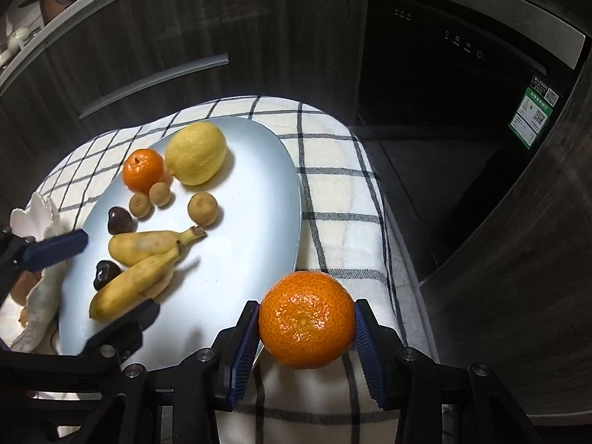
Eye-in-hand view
[request] depth from camera for the tangerine at pixel (307, 310)
[reply] Around 3.9 inches
[request] Depth of the checked cloth from the viewer?
[reply] Around 5.1 inches
[request] How much is the width of the tangerine at pixel (307, 310)?
[reply] Around 1.6 inches
